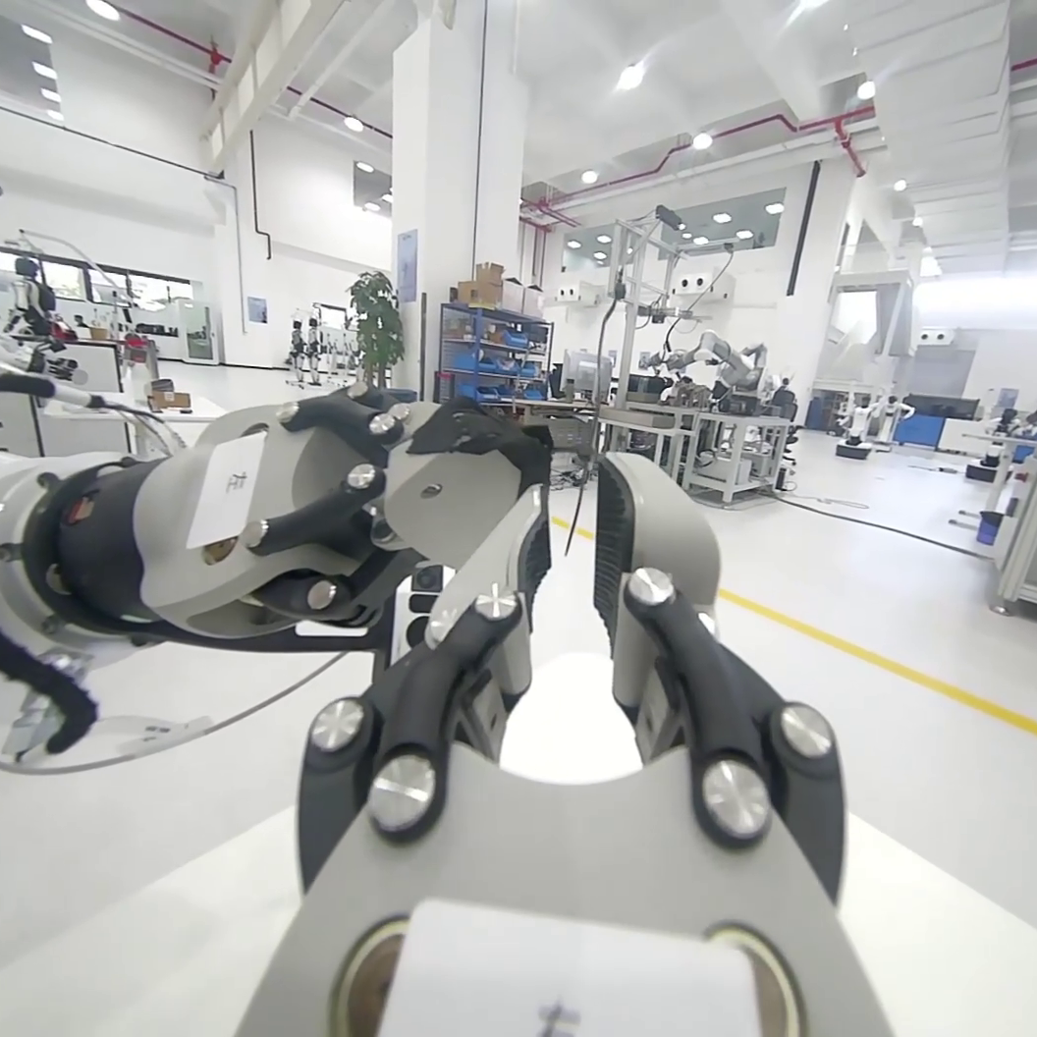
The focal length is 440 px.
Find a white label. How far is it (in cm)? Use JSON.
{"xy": [476, 970], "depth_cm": 4.2}
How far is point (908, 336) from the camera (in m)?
6.054
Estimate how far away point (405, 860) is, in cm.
5.2
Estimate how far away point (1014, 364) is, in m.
5.678
